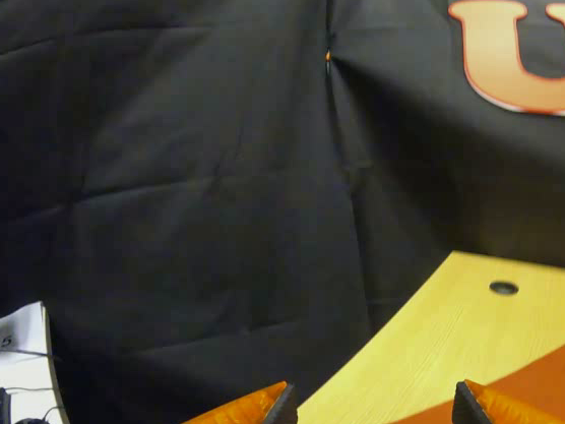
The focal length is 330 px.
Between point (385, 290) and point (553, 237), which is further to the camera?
point (385, 290)

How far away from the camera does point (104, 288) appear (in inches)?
22.44

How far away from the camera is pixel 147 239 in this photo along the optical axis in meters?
0.584

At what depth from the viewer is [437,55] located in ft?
1.659

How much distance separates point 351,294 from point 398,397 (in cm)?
41.3

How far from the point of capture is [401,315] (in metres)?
0.409

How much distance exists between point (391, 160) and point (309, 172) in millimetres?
170

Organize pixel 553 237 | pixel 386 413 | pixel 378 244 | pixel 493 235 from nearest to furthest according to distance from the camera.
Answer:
1. pixel 386 413
2. pixel 553 237
3. pixel 493 235
4. pixel 378 244

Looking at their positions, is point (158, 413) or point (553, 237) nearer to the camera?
point (553, 237)

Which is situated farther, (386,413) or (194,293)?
(194,293)

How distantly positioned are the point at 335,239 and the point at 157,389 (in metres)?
0.560

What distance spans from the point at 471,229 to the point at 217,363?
0.625m

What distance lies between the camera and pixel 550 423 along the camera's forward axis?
58mm

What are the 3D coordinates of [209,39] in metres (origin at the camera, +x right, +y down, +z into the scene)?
(-0.177, -0.396, 0.568)

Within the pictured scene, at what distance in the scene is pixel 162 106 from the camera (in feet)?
1.863

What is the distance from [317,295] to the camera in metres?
0.655

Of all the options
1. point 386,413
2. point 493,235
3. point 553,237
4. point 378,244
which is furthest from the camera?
point 378,244

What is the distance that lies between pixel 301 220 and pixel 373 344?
335 mm

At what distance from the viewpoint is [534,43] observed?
1.239 ft

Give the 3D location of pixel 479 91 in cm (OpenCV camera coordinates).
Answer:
(32.7, -26.5, 47.2)

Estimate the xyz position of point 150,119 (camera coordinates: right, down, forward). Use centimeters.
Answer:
(-26.1, -20.2, 56.6)

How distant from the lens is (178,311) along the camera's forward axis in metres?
0.602

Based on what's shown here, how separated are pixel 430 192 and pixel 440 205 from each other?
0.124 ft
